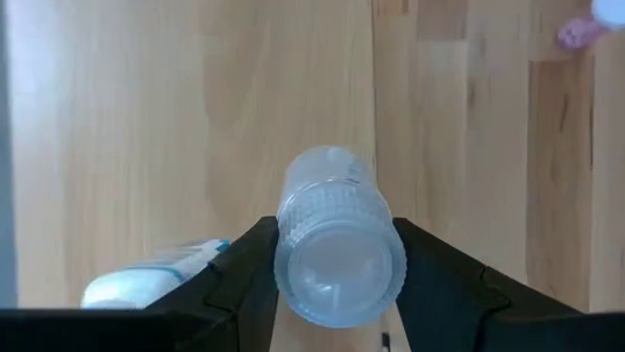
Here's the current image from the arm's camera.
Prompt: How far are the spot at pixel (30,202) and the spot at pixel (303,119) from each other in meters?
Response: The straight-line distance between the spot at pixel (30,202) and the spot at pixel (303,119) is 0.156 m.

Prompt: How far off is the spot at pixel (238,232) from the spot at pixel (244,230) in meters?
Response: The real-world distance between the spot at pixel (244,230) and the spot at pixel (238,232) is approximately 0.004 m.

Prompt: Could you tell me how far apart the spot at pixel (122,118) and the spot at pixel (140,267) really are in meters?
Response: The spot at pixel (122,118) and the spot at pixel (140,267) are 0.090 m apart.

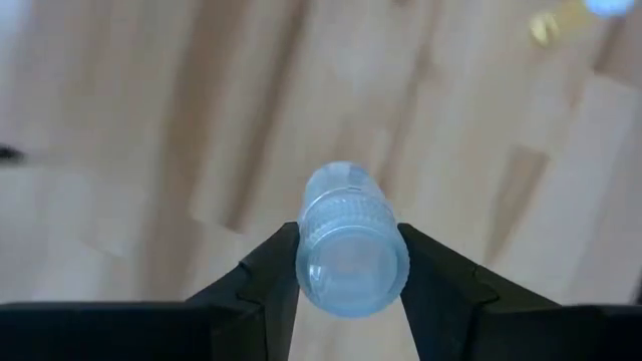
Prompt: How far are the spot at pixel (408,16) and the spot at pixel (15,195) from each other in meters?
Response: The straight-line distance between the spot at pixel (408,16) and the spot at pixel (15,195) is 0.344 m.

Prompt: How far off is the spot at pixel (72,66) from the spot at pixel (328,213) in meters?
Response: The real-world distance between the spot at pixel (328,213) and the spot at pixel (72,66) is approximately 0.274 m.

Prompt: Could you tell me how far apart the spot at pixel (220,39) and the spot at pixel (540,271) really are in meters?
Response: The spot at pixel (220,39) and the spot at pixel (540,271) are 0.314 m apart.

